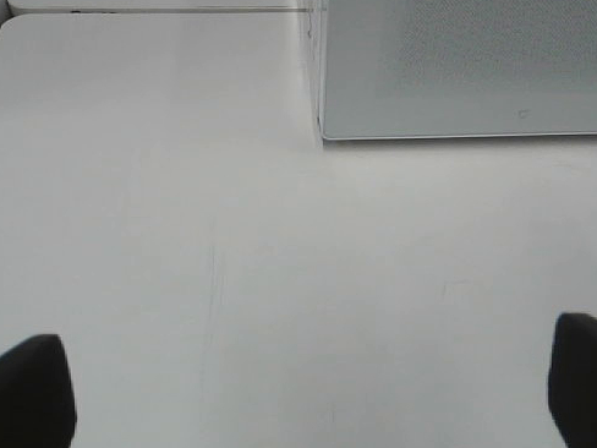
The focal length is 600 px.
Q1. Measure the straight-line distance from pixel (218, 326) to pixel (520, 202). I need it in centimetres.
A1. 27.4 centimetres

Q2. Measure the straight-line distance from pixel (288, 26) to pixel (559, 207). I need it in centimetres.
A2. 36.6 centimetres

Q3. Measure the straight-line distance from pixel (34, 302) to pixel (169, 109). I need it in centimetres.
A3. 23.3 centimetres

